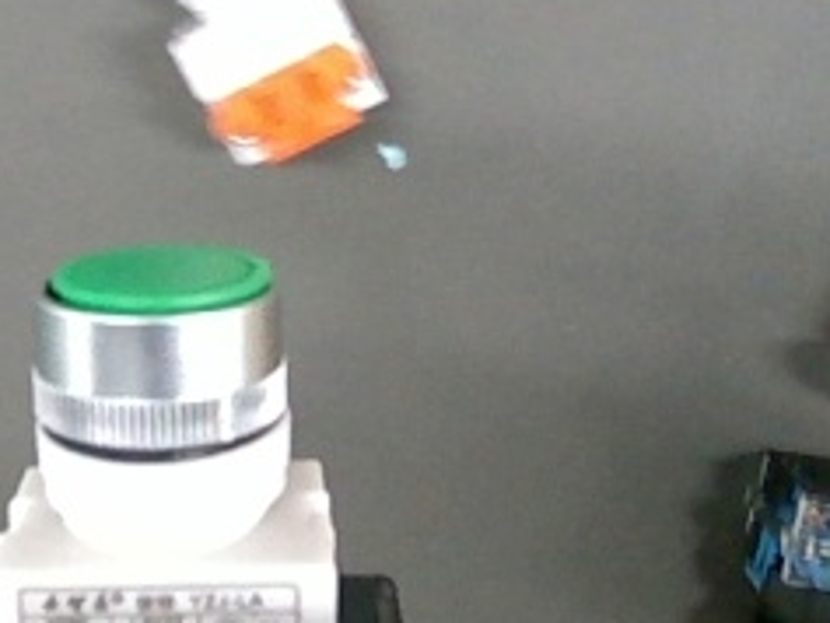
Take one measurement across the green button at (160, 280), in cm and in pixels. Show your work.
Actual size ≈ 2.4 cm
Edges: (54, 280), (271, 280)
Size in pixels = 271 - 54 = 217 px
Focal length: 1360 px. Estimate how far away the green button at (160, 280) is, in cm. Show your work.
Depth = focal length × actual size / size in pixels = 1360 × 2.4 / 217 = 15.0 cm
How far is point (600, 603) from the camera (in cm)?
38.1
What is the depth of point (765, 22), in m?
0.33
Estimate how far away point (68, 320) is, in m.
0.14
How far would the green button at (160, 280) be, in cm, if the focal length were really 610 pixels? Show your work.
Depth = focal length × actual size / size in pixels = 610 × 2.4 / 217 = 6.7 cm
